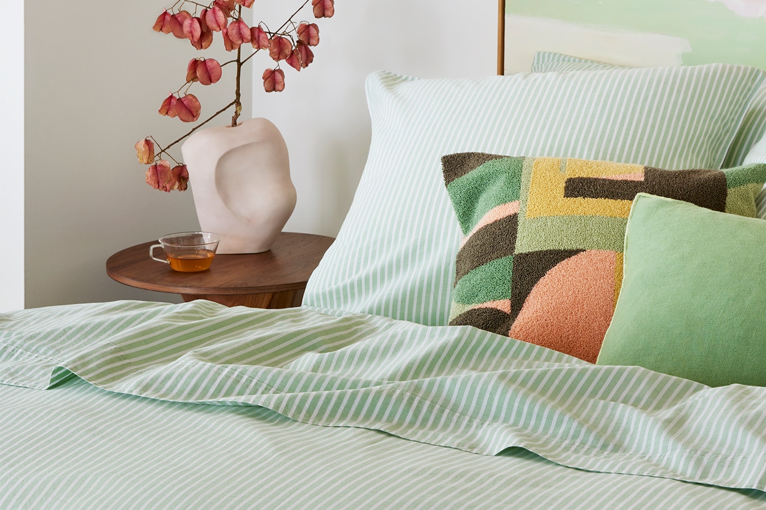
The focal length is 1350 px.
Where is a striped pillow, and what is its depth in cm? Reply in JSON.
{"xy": [504, 124], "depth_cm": 195.1}
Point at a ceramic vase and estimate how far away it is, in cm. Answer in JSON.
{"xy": [240, 184], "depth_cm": 240.8}
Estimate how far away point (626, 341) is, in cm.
156.1
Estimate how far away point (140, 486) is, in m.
1.28
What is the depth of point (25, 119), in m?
2.36
